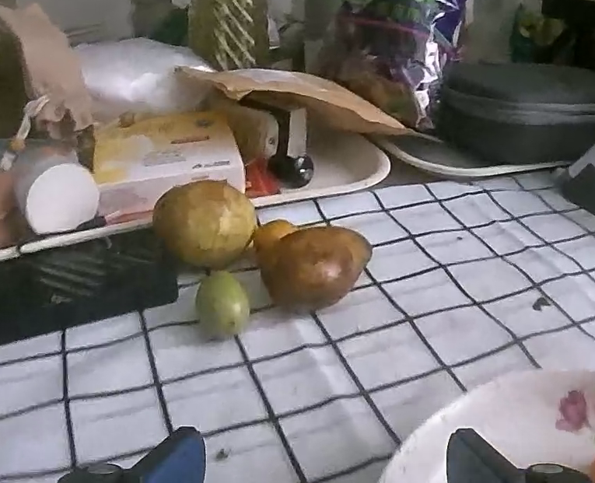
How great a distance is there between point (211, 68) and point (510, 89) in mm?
261

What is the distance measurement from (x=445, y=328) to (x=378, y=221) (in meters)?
0.119

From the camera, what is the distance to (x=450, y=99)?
48.7 centimetres

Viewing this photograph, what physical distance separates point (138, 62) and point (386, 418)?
377mm

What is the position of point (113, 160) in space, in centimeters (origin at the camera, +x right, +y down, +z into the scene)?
(-13.6, -6.2, 41.4)

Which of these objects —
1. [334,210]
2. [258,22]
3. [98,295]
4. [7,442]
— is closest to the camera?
[7,442]

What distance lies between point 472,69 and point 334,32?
13.3 centimetres

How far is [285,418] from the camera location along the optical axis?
0.254 metres

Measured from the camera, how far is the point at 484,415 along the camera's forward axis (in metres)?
0.221

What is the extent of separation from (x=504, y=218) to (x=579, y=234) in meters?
0.060

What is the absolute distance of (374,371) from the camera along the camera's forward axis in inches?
11.09

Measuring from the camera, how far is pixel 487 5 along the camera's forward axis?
2.112 ft

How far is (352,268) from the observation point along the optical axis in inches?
12.58

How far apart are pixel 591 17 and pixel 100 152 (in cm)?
53.3

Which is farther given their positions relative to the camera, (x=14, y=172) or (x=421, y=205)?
(x=421, y=205)

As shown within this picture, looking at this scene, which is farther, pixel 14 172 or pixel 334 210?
pixel 334 210

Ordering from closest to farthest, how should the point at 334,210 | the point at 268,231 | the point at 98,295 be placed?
the point at 98,295 → the point at 268,231 → the point at 334,210

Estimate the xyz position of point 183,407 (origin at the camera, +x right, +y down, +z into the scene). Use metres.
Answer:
(-0.054, 0.076, 0.259)

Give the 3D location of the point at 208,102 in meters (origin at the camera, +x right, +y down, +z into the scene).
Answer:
(-0.077, -0.120, 0.483)

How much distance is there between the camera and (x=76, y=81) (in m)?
0.429

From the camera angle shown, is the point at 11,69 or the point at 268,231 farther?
the point at 11,69

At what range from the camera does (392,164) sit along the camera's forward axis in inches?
19.26

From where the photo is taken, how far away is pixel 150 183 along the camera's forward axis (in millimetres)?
398
